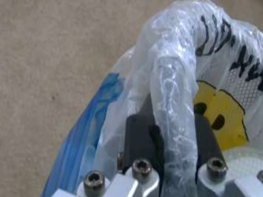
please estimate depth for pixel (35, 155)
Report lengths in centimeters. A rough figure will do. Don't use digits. Forty-one centimetres.
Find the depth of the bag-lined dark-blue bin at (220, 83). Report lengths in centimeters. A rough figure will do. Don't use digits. Nineteen centimetres.
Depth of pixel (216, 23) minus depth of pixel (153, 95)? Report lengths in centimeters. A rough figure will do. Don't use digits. Five centimetres.
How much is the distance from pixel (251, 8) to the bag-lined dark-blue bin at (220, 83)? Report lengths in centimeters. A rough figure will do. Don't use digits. One hundred eleven centimetres.
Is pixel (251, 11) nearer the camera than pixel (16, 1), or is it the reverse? Pixel (16, 1).
